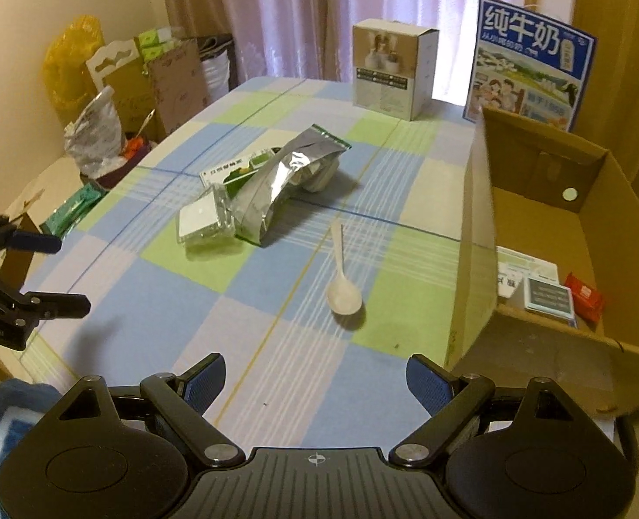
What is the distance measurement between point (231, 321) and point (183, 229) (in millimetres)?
135

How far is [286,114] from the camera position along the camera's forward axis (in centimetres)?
61.8

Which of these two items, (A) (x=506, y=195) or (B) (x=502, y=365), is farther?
(A) (x=506, y=195)

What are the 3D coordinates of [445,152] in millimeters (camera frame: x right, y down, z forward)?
(215, -186, 511)

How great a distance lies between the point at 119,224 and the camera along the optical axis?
17.14 inches

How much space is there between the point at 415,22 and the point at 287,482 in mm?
1603

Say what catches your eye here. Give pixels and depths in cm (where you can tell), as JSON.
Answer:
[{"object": "silver foil bag", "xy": [282, 184], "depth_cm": 37.4}, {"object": "open cardboard box", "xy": [478, 249]}, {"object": "white plastic spoon", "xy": [341, 280], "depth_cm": 34.1}, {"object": "white product box", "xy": [389, 69], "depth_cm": 52.6}, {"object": "green-and-white box", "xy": [229, 167], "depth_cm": 45.2}, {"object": "clear-wrapped silver packet", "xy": [202, 221]}]

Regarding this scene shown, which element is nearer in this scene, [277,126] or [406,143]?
[406,143]

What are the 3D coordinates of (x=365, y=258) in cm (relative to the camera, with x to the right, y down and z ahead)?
(5.2, -0.1, 36.8)

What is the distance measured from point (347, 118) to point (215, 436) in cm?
62.5

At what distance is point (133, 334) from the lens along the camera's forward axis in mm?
312

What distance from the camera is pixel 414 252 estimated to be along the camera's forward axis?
371 mm

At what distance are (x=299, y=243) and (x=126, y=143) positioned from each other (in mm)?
1095

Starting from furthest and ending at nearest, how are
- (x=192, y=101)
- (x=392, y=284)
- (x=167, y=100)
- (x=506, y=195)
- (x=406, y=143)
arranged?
(x=192, y=101), (x=167, y=100), (x=406, y=143), (x=506, y=195), (x=392, y=284)

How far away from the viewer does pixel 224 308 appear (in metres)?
0.330

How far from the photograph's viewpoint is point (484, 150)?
0.942 feet

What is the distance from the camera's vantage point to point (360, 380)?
0.898 ft

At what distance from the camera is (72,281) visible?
0.367 metres
